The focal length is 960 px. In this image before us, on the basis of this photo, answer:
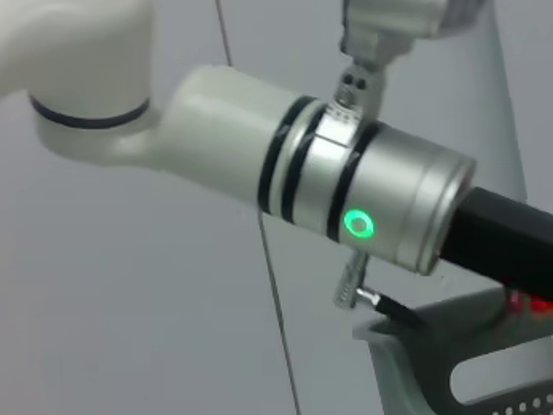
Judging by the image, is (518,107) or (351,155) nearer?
(351,155)

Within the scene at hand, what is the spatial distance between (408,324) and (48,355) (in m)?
0.362

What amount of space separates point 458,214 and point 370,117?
2.43 inches

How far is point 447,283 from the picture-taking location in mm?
914

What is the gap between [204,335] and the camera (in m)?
0.839

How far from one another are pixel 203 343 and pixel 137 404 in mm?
74

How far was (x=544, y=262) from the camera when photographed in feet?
1.408

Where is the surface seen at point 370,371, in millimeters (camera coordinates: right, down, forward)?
(87, 152, 890)

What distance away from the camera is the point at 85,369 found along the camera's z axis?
80.5cm

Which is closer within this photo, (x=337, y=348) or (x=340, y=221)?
(x=340, y=221)

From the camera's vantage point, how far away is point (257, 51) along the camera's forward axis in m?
0.847

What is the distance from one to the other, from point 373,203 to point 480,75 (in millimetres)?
521

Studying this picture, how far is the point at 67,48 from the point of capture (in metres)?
0.437

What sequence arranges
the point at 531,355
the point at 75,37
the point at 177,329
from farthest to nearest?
the point at 531,355 > the point at 177,329 > the point at 75,37

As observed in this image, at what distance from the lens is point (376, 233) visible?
0.442 metres

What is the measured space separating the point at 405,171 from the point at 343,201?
0.032 m

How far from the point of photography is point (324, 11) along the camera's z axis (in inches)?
34.12

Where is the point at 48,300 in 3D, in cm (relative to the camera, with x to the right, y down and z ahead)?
(-18.4, 7.6, 79.4)

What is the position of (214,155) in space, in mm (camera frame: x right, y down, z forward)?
(-29, -25, 460)

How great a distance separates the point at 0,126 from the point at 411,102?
36.5 centimetres

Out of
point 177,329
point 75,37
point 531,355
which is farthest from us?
point 531,355

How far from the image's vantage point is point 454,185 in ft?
1.407

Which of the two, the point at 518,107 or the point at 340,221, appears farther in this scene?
the point at 518,107
